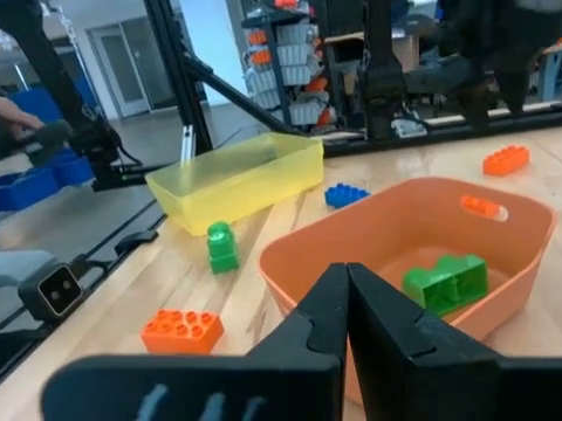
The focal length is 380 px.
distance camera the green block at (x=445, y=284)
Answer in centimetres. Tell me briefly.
28.7 cm.

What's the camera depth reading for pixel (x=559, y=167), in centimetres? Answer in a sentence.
It's roughly 48.4 cm from the lens.

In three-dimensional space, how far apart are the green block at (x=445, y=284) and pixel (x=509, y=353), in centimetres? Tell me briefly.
About 6.4 cm apart.

